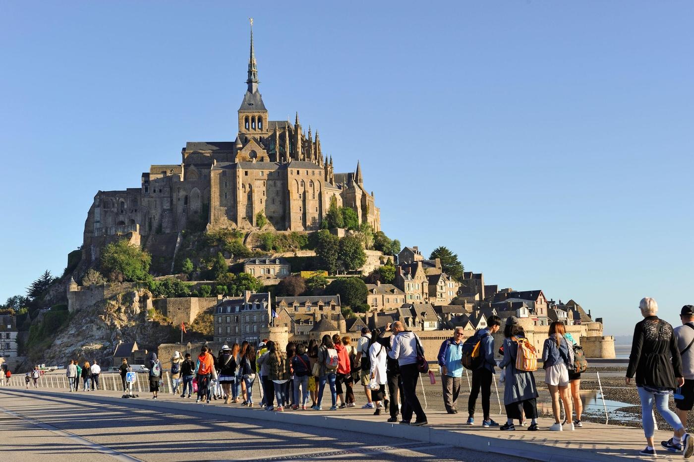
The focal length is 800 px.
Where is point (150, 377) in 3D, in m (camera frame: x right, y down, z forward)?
(-5.75, 4.30, 23.47)

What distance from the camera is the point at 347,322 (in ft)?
242

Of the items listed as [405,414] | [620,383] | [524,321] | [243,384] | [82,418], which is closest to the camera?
[405,414]

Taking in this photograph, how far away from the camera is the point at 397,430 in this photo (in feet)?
40.2

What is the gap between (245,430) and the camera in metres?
14.1

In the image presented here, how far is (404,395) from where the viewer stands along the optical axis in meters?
12.8

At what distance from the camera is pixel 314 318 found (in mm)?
72625

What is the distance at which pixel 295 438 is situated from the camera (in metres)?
12.5

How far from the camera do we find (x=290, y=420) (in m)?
15.0

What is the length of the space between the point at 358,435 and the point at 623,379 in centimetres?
3273

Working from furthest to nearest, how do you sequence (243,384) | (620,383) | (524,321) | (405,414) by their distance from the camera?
(524,321) > (620,383) > (243,384) > (405,414)

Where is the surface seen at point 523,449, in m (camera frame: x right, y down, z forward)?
(2.23, 2.77, 10.11)

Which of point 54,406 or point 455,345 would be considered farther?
point 54,406

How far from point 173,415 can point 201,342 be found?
58.2 m

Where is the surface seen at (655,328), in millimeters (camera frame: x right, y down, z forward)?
(3616, 1147, 9375)

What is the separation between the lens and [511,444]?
1034 centimetres

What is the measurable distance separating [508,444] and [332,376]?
21.2ft

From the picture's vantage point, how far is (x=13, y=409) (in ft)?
72.8

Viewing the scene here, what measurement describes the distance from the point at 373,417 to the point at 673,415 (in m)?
6.06

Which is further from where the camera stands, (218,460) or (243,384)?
(243,384)

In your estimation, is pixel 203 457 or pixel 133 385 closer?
pixel 203 457

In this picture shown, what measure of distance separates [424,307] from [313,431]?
64.3m

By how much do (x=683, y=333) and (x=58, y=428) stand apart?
1157 cm
